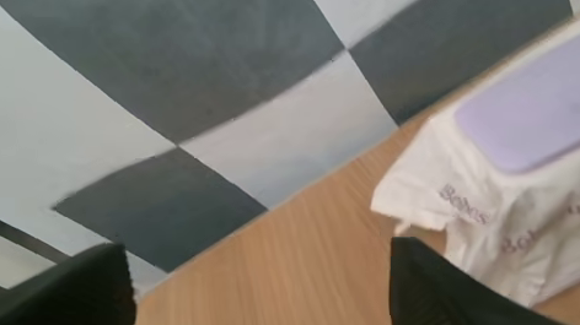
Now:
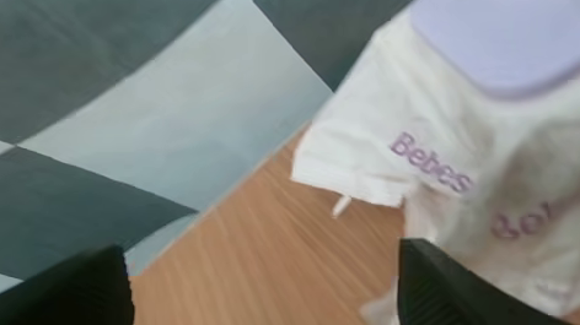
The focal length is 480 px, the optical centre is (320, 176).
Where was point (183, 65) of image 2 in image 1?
[301, 98]
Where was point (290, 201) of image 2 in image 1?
[359, 199]
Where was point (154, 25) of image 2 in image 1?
[288, 71]
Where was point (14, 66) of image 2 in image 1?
[199, 89]
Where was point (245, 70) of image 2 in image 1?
[340, 106]
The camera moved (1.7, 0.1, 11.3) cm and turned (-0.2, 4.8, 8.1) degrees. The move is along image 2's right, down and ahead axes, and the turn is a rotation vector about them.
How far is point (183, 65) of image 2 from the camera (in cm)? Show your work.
In image 1: (301, 98)
Lens distortion: small
With the camera's turn undone = (301, 98) rotated by (0.2, -4.8, -8.1) degrees = (250, 102)
Disparity in x = 250 − 183 = 67 px
Pixels from centre = 250 − 320 = -70 px
Depth = (focal length × move right − pixels from centre × move ahead) / disparity = (480 × 1.7 − (-70) × 11.3) / 67 = (816 − (-791)) / 67 = 1607 / 67 = 24.0 cm
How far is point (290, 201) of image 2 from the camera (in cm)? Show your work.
In image 1: (359, 199)
Lens distortion: small
With the camera's turn undone = (359, 199) rotated by (0.2, -4.8, -8.1) degrees = (322, 194)
Disparity in x = 322 − 290 = 32 px
Pixels from centre = 322 − 320 = 2 px
Depth = (focal length × move right − pixels from centre × move ahead) / disparity = (480 × 1.7 − 2 × 11.3) / 32 = (816 − 22.6) / 32 = 793.4 / 32 = 24.8 cm
